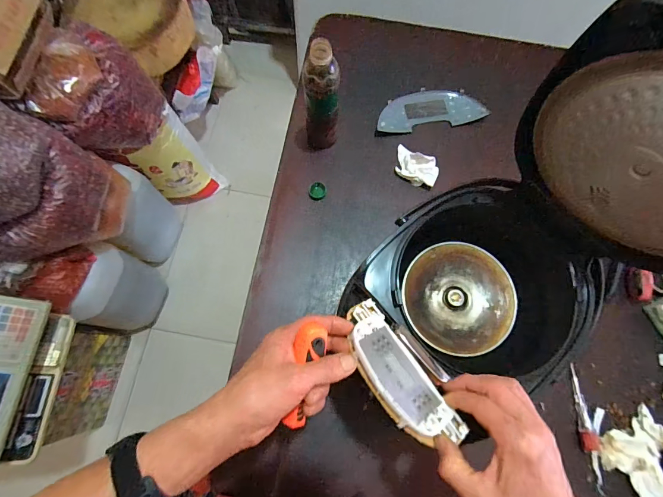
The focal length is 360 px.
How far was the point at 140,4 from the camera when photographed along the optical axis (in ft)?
3.754

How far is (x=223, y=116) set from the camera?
169.8cm

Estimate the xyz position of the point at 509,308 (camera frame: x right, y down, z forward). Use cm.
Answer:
(27.3, 9.2, 56.0)

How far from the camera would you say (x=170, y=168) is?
123.6 centimetres

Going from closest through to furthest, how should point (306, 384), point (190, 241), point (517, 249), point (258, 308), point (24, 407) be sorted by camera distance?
point (306, 384), point (517, 249), point (258, 308), point (24, 407), point (190, 241)

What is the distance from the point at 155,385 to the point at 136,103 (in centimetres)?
96.0

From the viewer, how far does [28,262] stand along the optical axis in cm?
84.5

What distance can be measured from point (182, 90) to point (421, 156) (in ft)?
3.420

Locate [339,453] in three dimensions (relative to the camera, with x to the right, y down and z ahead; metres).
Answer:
(0.013, 0.304, 0.542)

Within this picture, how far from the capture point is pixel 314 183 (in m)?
0.681

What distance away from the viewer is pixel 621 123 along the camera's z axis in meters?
0.355

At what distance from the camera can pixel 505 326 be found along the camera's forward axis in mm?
551

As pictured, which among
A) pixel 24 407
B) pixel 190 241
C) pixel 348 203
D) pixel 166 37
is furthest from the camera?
pixel 190 241

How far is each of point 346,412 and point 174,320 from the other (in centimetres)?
102.7

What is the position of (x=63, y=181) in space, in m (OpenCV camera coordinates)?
(-0.596, -0.150, 0.811)

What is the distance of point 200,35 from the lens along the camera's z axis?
133.1cm

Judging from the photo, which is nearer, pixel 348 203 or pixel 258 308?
pixel 258 308

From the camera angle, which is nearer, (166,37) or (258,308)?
(258,308)

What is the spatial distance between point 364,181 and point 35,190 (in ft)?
2.269

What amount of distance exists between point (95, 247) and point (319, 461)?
78.9cm

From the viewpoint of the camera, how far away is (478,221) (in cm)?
56.2

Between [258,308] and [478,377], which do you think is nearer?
[478,377]

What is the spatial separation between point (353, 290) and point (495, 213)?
0.842 feet
